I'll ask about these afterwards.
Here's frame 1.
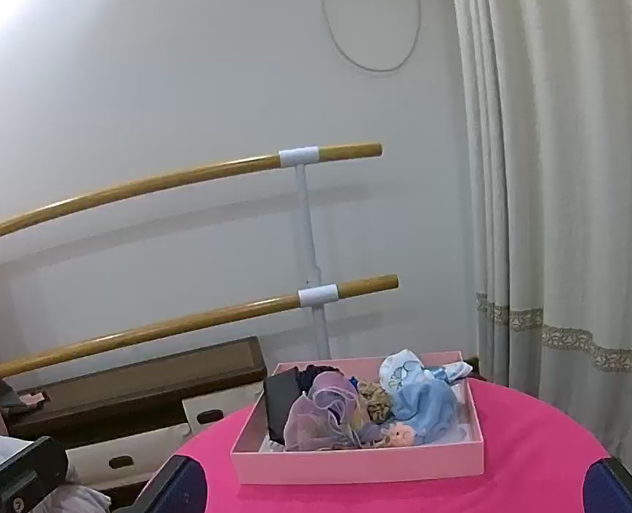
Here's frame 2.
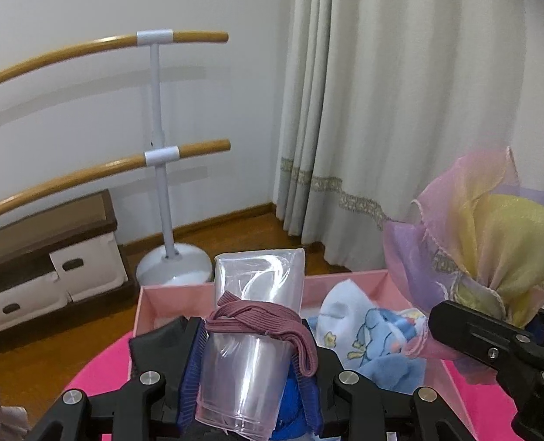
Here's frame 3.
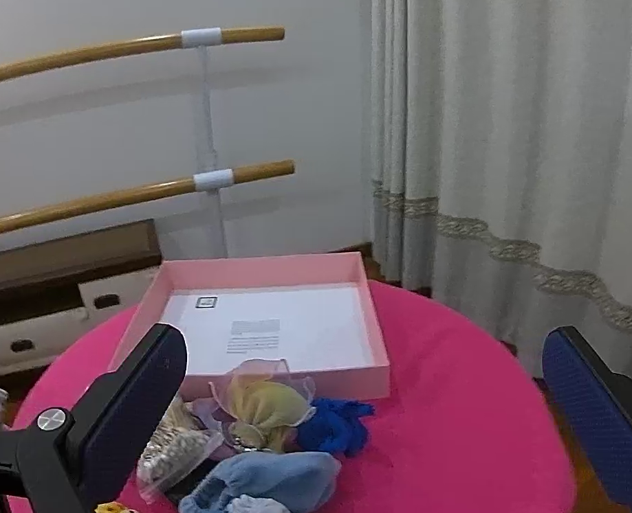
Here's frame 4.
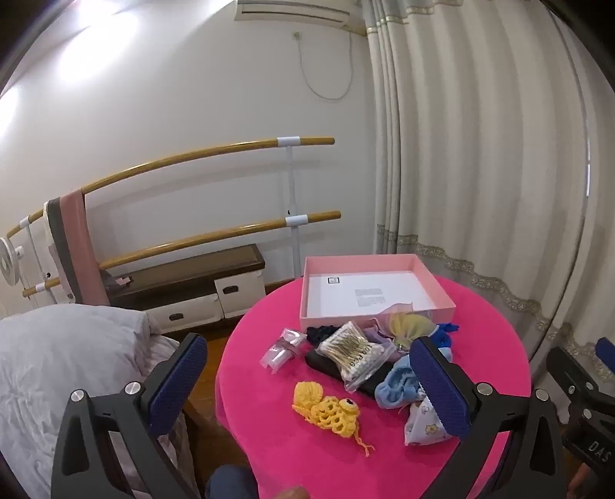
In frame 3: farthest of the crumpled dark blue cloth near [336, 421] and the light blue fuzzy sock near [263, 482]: the crumpled dark blue cloth
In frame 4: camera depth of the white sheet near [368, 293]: 0.55 m
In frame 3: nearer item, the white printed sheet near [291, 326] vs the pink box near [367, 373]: the pink box
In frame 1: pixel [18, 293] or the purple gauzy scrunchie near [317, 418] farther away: pixel [18, 293]
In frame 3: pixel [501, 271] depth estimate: 1.29 m
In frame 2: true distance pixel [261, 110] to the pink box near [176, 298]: 1.30 m
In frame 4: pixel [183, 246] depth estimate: 1.24 m
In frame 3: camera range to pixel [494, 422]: 0.37 m
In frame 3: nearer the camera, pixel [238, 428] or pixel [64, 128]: pixel [238, 428]
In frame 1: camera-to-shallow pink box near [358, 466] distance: 0.44 m
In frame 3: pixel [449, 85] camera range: 1.24 m
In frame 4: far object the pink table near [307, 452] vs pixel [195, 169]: pixel [195, 169]
